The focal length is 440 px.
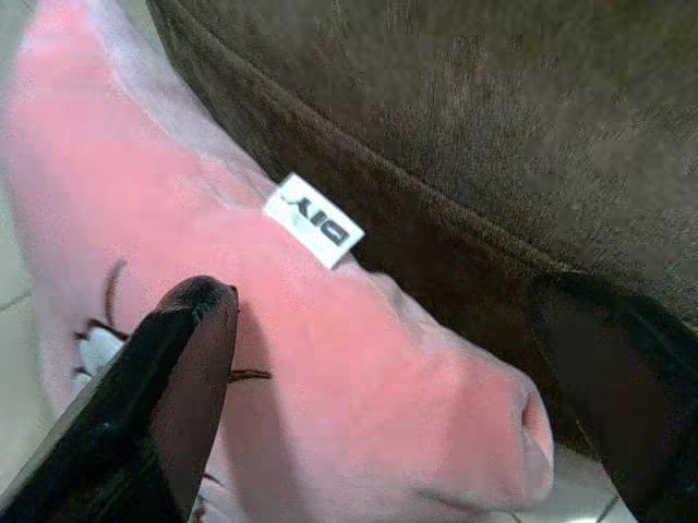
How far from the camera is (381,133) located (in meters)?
0.141

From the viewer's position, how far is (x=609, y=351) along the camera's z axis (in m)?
0.080

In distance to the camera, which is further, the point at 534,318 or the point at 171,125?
the point at 171,125

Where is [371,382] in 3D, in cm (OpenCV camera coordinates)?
(0.5, 3.1, 10.9)

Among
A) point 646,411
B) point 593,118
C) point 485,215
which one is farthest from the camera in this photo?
point 485,215

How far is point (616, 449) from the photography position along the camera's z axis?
7.9cm

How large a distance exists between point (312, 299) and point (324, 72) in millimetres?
76

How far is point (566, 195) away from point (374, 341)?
0.205 feet

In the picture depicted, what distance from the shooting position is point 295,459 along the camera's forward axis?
11.4 cm

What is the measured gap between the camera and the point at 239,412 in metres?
0.112

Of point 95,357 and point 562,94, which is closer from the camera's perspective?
point 562,94

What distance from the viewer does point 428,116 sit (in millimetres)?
127

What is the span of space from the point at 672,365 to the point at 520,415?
49mm

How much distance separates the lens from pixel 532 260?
0.128 m

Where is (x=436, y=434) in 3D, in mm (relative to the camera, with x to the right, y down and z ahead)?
(21, 43, 106)

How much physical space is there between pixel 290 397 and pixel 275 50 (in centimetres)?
11.6

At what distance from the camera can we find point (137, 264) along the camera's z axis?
0.123 metres

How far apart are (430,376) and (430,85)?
0.078m

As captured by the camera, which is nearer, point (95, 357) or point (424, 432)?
point (424, 432)

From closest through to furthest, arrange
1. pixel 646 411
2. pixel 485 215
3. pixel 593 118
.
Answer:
pixel 646 411
pixel 593 118
pixel 485 215

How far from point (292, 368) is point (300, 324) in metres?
0.011

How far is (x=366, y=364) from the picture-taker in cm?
11.0

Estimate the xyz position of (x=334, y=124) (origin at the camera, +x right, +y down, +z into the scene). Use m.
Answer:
(-0.006, -0.046, 0.151)
